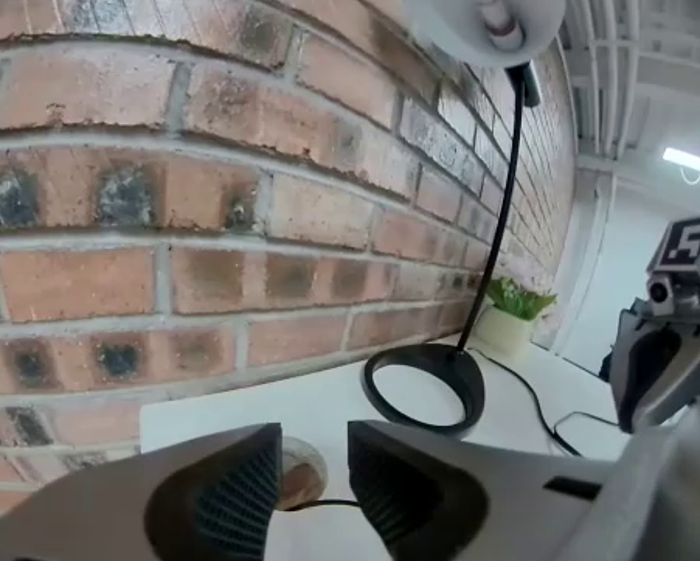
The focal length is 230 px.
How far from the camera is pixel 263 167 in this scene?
0.494 ft

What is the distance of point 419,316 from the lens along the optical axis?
1.195ft

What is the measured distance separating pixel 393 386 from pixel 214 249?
0.232 meters

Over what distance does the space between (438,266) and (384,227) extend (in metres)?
0.147

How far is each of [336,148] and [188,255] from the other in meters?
0.142

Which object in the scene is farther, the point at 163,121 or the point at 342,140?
the point at 342,140

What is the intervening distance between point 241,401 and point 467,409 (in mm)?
238

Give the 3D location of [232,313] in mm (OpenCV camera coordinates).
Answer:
(-92, 25, 166)

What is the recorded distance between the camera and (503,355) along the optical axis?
1.435 ft

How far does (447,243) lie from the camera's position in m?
0.353

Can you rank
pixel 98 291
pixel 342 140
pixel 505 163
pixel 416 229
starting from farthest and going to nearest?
pixel 505 163, pixel 416 229, pixel 342 140, pixel 98 291

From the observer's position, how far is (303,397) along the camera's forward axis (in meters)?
0.201

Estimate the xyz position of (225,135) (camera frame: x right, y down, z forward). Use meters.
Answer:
(-0.077, -0.096, 0.127)

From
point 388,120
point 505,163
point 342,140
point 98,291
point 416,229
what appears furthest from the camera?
point 505,163

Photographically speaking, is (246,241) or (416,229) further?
(416,229)

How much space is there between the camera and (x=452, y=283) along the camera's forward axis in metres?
0.410

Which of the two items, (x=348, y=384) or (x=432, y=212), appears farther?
(x=432, y=212)

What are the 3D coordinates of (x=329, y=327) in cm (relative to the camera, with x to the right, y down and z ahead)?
(-2.1, 4.9, 24.3)

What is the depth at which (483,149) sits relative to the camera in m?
0.355

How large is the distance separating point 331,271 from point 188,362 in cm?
14.9

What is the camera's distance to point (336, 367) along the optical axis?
268 mm

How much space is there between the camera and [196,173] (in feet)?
0.403

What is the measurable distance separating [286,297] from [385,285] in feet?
0.425
